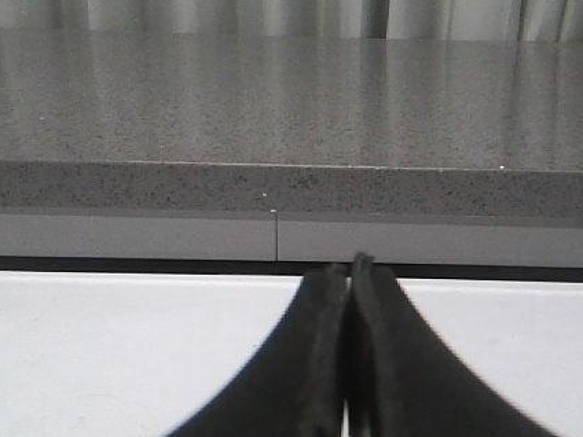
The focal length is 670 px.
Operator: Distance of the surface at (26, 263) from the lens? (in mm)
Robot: 580 mm
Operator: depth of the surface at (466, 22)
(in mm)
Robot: 1046 mm
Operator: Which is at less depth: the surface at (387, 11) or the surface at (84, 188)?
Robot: the surface at (84, 188)
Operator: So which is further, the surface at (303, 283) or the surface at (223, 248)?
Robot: the surface at (223, 248)
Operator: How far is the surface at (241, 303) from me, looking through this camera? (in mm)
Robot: 519 mm
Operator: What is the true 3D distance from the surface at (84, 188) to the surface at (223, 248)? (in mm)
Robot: 116 mm
